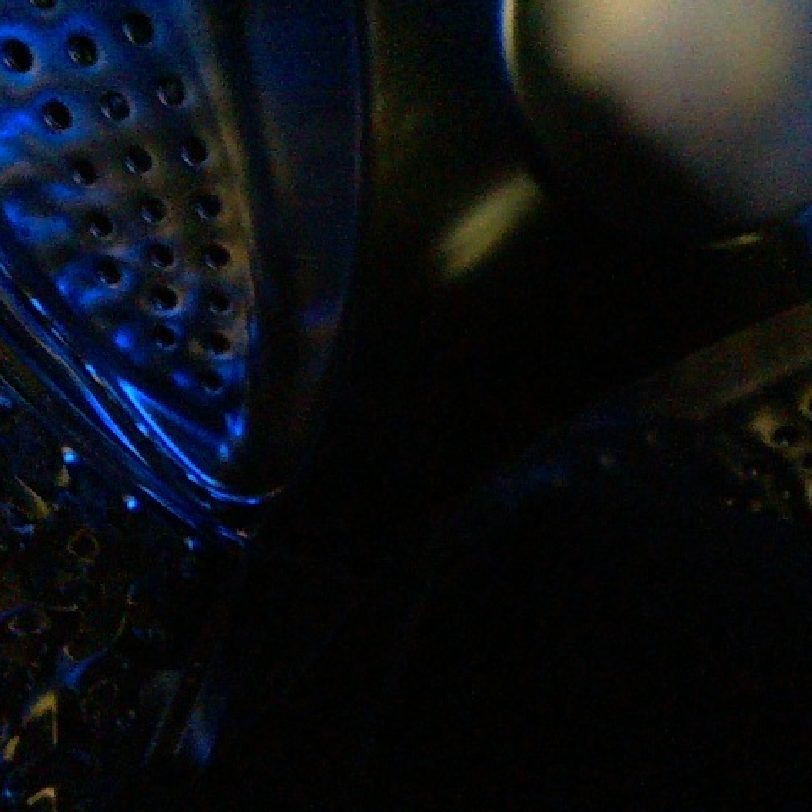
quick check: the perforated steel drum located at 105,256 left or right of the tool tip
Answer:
Left
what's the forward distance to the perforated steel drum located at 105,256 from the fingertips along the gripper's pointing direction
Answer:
14.8 centimetres
